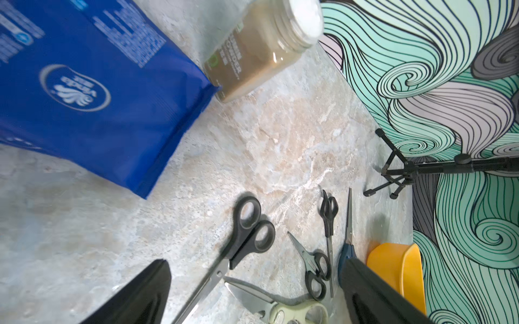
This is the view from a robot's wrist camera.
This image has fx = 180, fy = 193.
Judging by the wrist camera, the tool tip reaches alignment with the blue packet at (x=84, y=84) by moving up.
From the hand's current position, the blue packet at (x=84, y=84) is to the left.
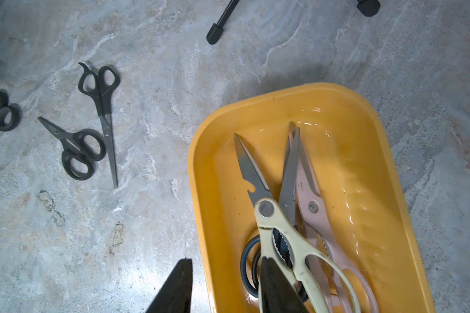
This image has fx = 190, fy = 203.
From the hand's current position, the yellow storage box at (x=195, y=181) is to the left.
